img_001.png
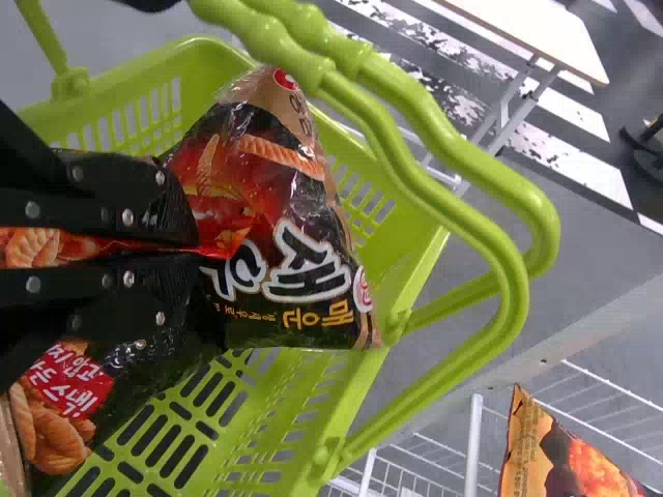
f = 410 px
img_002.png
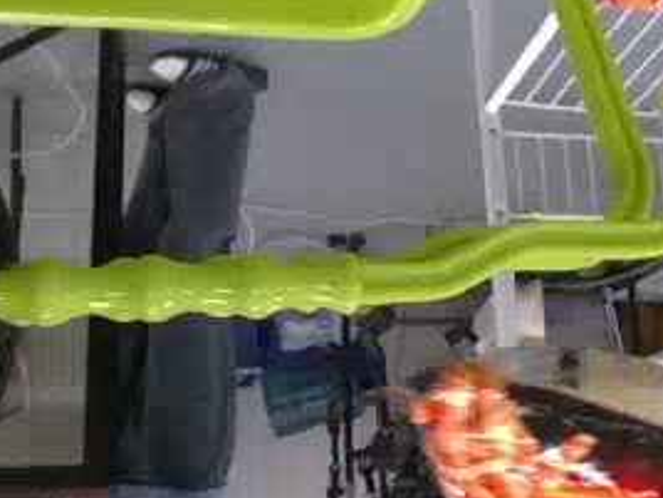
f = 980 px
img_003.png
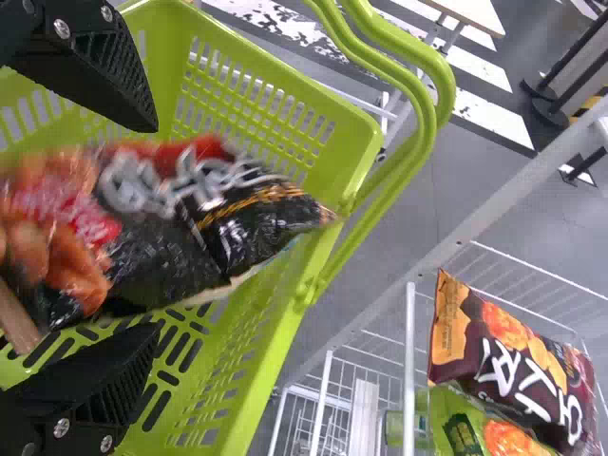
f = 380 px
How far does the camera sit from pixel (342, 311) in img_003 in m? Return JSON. {"estimate_m": 1.28}
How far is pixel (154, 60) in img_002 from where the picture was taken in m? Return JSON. {"estimate_m": 2.08}
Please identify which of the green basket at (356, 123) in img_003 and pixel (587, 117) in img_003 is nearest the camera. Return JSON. {"estimate": "pixel (587, 117) in img_003"}
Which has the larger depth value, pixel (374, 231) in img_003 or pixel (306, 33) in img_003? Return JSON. {"estimate": "pixel (306, 33) in img_003"}
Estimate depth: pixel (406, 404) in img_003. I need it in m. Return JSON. {"estimate_m": 0.38}
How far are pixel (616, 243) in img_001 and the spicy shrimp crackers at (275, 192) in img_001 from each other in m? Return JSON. {"estimate_m": 2.35}
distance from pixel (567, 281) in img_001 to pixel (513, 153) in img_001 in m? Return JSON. {"estimate_m": 0.81}
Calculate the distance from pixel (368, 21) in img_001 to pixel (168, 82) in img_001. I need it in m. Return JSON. {"estimate_m": 2.57}
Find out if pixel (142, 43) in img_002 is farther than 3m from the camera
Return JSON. {"estimate": false}
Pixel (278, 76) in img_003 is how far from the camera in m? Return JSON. {"estimate_m": 0.38}
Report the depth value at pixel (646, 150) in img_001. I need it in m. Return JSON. {"estimate_m": 2.74}
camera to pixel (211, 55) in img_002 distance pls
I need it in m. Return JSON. {"estimate_m": 2.06}
